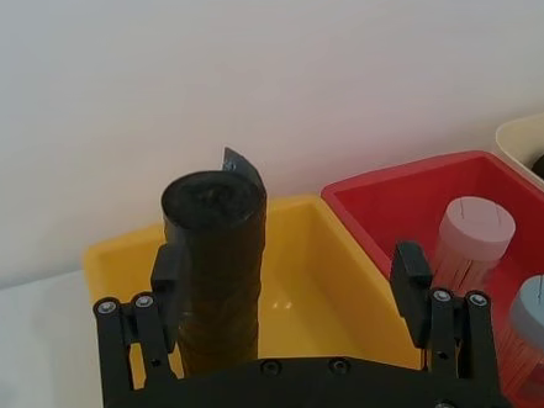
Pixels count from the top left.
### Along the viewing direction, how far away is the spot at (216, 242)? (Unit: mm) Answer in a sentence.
From the lens, the spot at (216, 242) is about 216mm away.

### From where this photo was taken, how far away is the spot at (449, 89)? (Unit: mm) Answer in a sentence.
The z-distance from the camera to the spot at (449, 89) is 471mm.

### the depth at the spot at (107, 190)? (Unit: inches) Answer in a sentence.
Measured from the camera, the spot at (107, 190) is 15.4in away.

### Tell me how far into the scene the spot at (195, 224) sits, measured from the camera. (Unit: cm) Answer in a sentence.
The z-distance from the camera to the spot at (195, 224) is 21.5cm.

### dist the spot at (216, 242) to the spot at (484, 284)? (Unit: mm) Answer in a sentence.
From the spot at (216, 242) to the spot at (484, 284) it is 245mm.

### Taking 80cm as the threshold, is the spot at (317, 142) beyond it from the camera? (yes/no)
no

